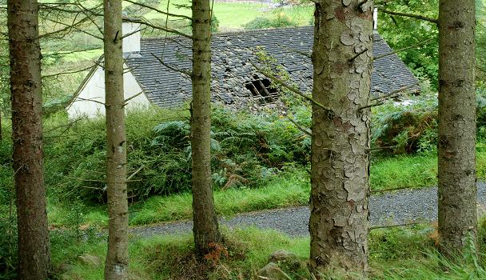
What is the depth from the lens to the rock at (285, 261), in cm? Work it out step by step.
Opposite edges: (271, 254), (301, 265)
Actual size parallel to the image plane ≈ 36.1 cm
Apparent size = √((301 − 271)² + (265 − 254)²) = 32 px
Focal length ≈ 570 px
Distance = focal length × actual size ÷ apparent size = 570 × 36.1 ÷ 32 = 643.0 cm
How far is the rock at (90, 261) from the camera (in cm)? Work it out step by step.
Opposite edges: (77, 257), (100, 263)
Actual size parallel to the image plane ≈ 31.7 cm
Apparent size = √((100 − 77)² + (263 − 257)²) = 24 px
Distance = focal length × actual size ÷ apparent size = 570 × 31.7 ÷ 24 = 752.9 cm
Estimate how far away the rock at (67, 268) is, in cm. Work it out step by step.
Opposite edges: (58, 267), (73, 267)
Actual size parallel to the image plane ≈ 19.5 cm
Apparent size = 73 − 58 = 15 px
Distance = focal length × actual size ÷ apparent size = 570 × 19.5 ÷ 15 = 741.0 cm
